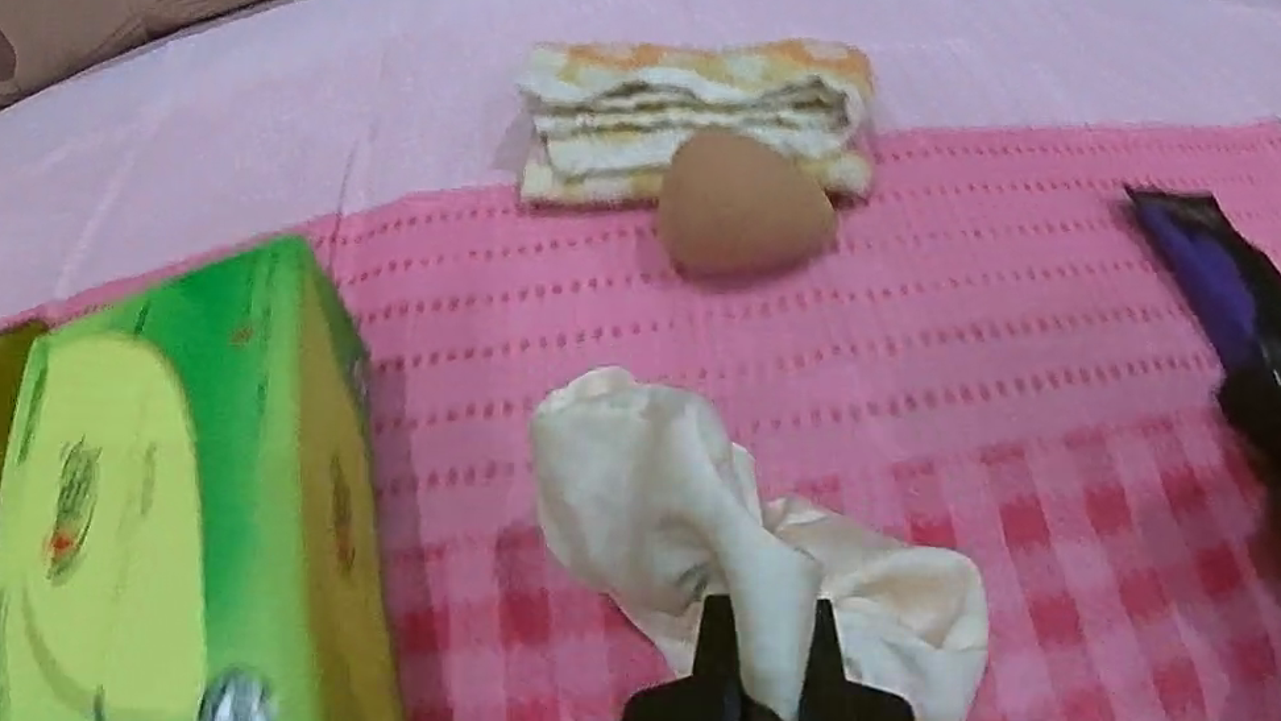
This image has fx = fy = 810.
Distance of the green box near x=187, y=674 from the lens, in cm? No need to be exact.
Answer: 11 centimeters
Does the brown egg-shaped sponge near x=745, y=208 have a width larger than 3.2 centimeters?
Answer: yes
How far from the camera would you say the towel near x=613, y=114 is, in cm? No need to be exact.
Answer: 25 centimeters
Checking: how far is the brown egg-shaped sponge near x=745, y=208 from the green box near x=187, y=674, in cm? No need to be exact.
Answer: 18 centimeters
